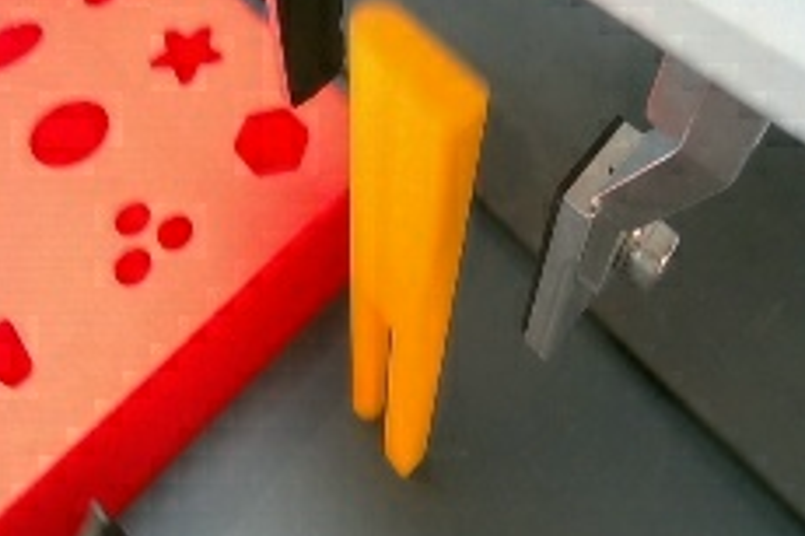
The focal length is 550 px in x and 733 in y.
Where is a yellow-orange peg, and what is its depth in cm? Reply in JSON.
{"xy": [418, 110], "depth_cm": 12.5}
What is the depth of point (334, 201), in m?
0.243
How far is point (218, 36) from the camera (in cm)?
29.3
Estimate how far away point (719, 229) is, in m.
0.245
